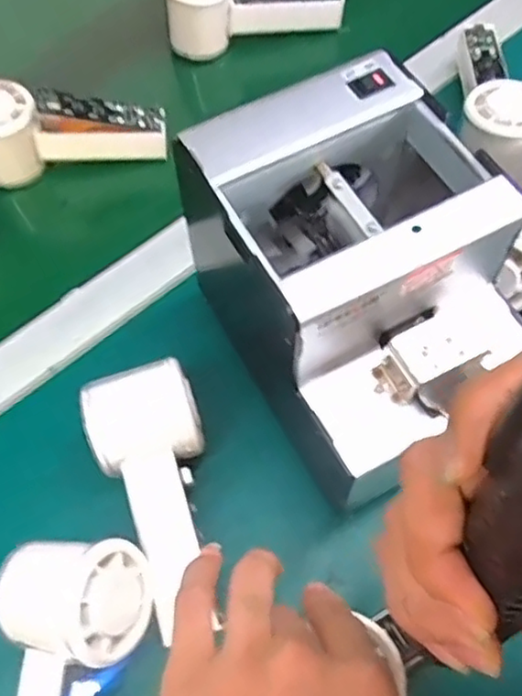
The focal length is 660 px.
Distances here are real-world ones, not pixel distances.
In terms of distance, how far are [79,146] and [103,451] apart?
26.3 centimetres

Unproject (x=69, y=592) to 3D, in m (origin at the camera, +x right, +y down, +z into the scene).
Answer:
(-0.088, 0.113, 0.299)

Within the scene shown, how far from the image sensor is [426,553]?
184mm

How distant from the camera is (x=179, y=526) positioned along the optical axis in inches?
13.71

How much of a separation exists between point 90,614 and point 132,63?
0.832m

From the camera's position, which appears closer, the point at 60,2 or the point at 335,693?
the point at 335,693

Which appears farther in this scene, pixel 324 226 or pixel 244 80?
pixel 244 80

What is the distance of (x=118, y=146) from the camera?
50.3cm

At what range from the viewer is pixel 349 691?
8.41 inches

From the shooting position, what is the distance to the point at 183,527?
348mm

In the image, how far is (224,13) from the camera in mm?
561

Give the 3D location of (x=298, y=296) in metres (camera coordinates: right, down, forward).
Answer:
(0.018, -0.026, 0.329)

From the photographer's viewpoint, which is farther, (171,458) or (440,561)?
(171,458)

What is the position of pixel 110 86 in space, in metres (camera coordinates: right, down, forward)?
(-0.215, -0.373, 0.936)

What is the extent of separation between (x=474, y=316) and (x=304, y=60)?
36.8 centimetres

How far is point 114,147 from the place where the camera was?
50.4 cm

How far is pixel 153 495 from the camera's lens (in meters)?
0.352

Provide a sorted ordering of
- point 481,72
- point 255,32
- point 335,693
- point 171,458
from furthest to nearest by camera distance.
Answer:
point 255,32, point 481,72, point 171,458, point 335,693

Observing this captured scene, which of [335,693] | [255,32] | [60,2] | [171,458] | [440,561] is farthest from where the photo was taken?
[60,2]

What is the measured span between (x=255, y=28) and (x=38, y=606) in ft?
1.623

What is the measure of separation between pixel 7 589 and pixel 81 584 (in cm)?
4.3

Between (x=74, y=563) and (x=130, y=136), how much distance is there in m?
0.326

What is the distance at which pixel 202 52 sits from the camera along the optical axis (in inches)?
23.17
